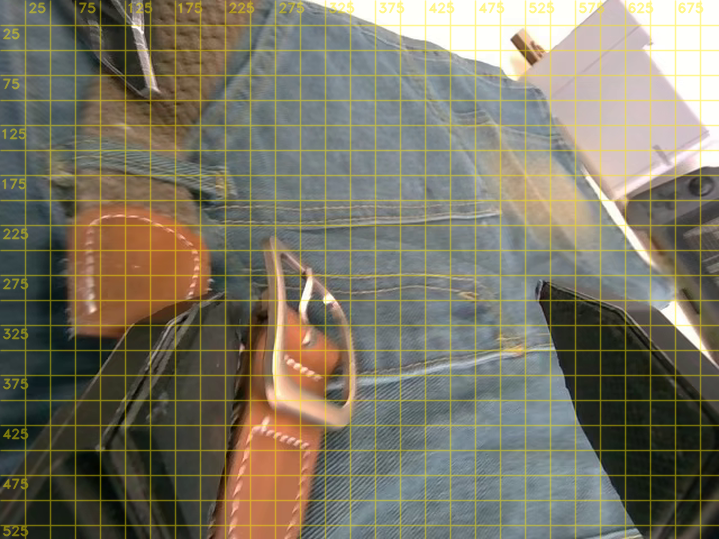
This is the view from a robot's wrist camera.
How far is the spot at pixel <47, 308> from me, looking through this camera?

0.101 m

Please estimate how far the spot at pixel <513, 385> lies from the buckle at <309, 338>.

0.128 m

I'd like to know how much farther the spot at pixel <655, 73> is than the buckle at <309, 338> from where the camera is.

0.325 m

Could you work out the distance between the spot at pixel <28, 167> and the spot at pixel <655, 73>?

0.524 m

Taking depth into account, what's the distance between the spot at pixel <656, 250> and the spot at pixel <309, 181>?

0.453 m

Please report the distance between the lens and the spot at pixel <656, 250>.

0.482 m

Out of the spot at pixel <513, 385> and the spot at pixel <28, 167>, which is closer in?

The spot at pixel <28, 167>

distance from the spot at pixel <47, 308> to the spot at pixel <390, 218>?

0.146 m

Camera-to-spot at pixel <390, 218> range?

0.214 m

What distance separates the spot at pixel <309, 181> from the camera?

0.192 m

